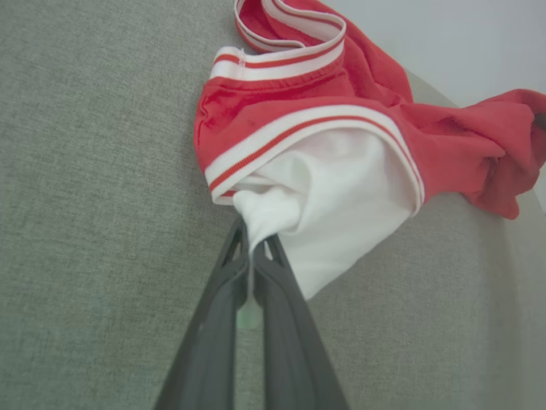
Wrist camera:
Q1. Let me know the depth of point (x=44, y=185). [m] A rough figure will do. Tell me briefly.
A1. Point (x=44, y=185) lies at roughly 0.12m from the camera.

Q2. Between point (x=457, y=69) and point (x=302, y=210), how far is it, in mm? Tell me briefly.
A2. distance from point (x=302, y=210) to point (x=457, y=69) is roughly 693mm

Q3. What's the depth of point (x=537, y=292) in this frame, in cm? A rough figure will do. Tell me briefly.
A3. Looking through the camera, point (x=537, y=292) is about 35cm away.

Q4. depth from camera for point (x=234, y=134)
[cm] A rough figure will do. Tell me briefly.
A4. The camera sees point (x=234, y=134) at a depth of 13cm.

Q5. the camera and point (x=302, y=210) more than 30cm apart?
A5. nope

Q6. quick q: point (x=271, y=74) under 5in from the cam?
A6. nope

